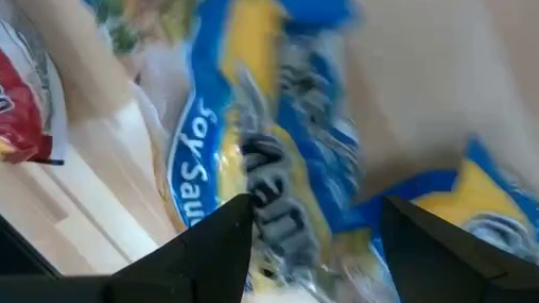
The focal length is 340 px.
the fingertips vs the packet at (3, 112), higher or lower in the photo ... lower
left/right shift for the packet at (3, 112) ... left: 12 cm
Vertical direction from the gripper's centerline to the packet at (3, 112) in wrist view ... up
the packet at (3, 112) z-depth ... 14 cm
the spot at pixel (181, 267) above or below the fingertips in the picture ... below
